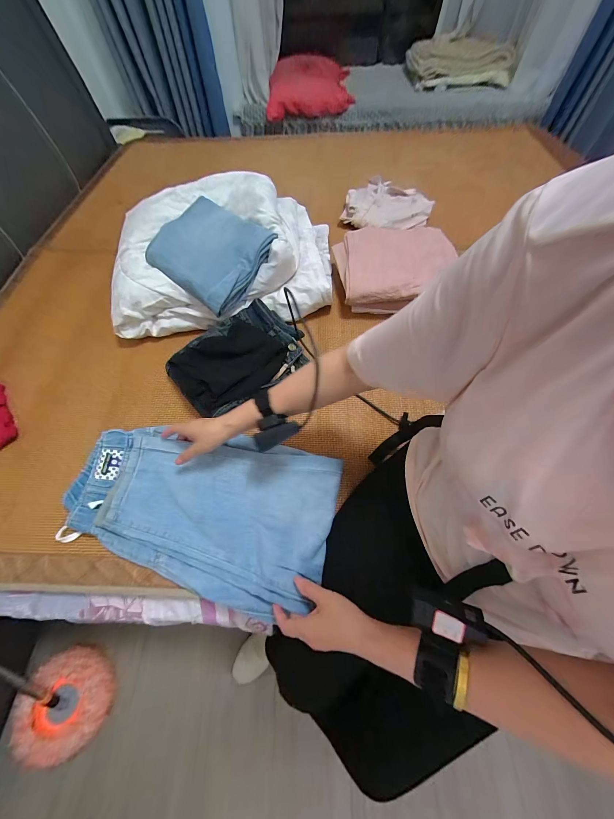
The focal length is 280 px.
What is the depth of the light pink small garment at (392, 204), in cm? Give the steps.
Endpoints: (344, 203), (434, 204)
Actual size: about 28.0 cm
Size in pixels = sqrt((434 - 344)^2 + (204 - 203)^2) = 90 px
Distance from the camera = focal length * actual size / size in pixels = 280 * 28.0 / 90 = 87.1 cm
